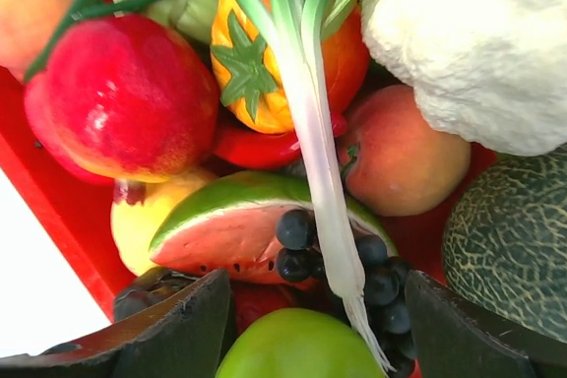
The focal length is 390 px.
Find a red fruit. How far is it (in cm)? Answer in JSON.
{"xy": [130, 94], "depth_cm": 15.3}
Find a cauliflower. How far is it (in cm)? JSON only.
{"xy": [513, 74], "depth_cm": 11.9}
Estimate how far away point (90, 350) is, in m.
0.07
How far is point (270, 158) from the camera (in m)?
0.19
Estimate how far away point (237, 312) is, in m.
0.20
